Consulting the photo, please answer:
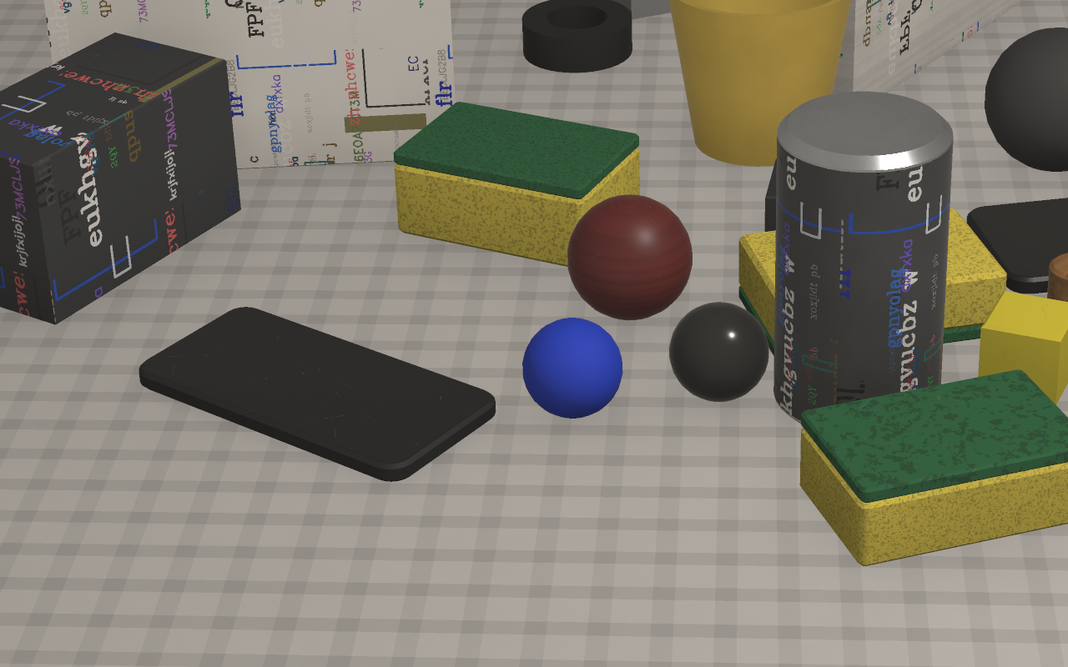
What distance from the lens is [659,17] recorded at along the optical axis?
138.7 cm

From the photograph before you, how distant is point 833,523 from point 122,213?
36.3 centimetres

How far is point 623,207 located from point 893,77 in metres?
0.271

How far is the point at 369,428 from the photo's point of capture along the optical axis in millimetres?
1009

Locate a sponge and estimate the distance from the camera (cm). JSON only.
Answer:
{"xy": [937, 466], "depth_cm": 92.4}

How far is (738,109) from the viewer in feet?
3.951

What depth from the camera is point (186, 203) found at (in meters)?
1.163

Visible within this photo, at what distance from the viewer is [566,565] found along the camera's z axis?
36.89 inches

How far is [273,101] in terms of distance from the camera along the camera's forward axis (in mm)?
1221

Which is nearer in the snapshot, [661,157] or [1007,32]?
[661,157]

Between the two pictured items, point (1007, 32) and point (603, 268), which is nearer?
point (603, 268)

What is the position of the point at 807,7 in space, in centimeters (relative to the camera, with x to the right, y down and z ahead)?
(13.2, -15.7, 124.4)

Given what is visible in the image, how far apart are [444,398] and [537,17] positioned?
369mm

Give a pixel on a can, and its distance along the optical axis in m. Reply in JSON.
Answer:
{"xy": [859, 248], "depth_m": 0.961}

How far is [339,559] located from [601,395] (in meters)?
0.131

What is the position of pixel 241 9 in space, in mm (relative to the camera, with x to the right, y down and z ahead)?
(-136, -151, 1198)

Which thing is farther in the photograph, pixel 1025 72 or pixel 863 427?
pixel 1025 72

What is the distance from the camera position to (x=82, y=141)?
1.093m

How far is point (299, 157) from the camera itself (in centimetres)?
123.6
